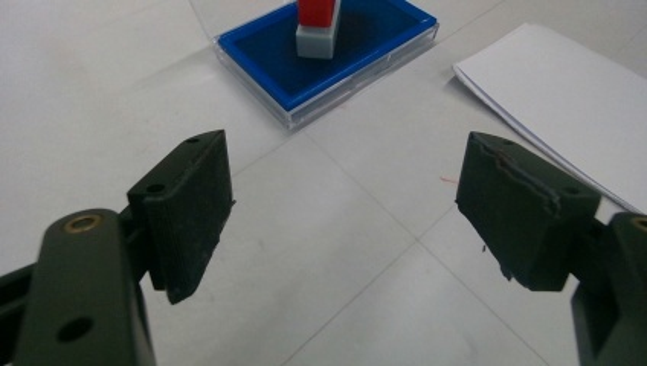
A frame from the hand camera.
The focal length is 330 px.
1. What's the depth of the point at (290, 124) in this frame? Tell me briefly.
The point at (290, 124) sits 200 mm from the camera.
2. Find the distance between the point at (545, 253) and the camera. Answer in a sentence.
The z-distance from the camera to the point at (545, 253) is 77 mm.
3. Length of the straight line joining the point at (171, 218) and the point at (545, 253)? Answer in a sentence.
The point at (171, 218) and the point at (545, 253) are 86 mm apart.
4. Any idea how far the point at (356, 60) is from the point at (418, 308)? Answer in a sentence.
As the crow flies, the point at (356, 60) to the point at (418, 308) is 152 mm.
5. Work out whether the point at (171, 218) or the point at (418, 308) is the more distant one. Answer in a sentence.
Looking at the point at (171, 218) and the point at (418, 308), the one further back is the point at (418, 308).
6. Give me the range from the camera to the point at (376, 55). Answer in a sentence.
From the viewpoint of this photo, the point at (376, 55) is 217 mm away.
